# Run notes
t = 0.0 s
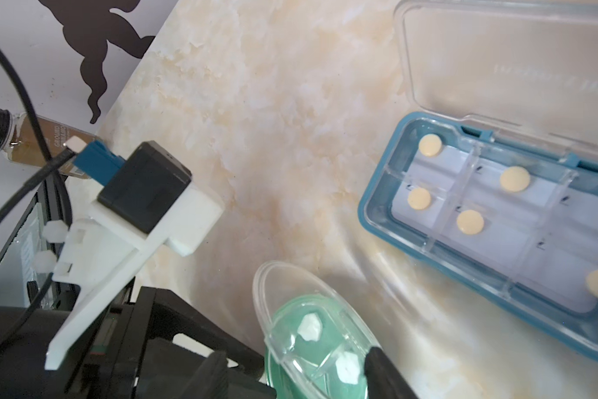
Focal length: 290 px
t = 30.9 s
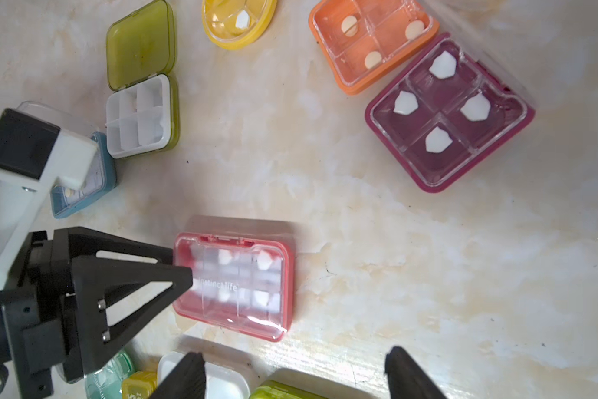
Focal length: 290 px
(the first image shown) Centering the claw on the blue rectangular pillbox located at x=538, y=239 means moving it 4.2 in right and 0.7 in up.
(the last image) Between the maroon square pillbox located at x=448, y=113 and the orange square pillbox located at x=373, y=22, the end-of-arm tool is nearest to the maroon square pillbox.
